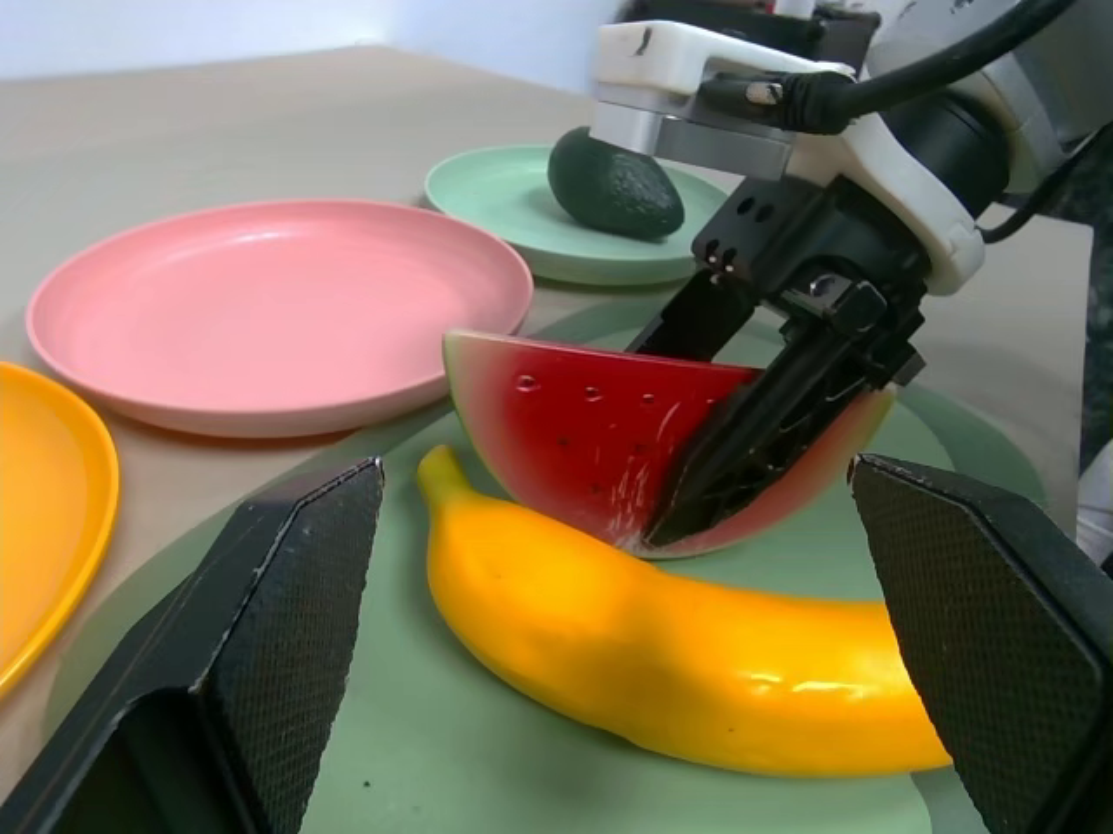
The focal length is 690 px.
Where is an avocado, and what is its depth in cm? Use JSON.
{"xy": [613, 190], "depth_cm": 39.9}
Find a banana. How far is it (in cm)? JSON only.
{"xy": [733, 678], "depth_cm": 14.6}
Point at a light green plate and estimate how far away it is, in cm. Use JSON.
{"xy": [496, 190], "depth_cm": 44.9}
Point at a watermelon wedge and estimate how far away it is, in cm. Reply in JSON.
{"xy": [581, 430], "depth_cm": 19.0}
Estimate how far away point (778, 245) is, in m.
0.178
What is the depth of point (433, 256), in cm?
35.5
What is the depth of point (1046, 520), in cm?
7.2
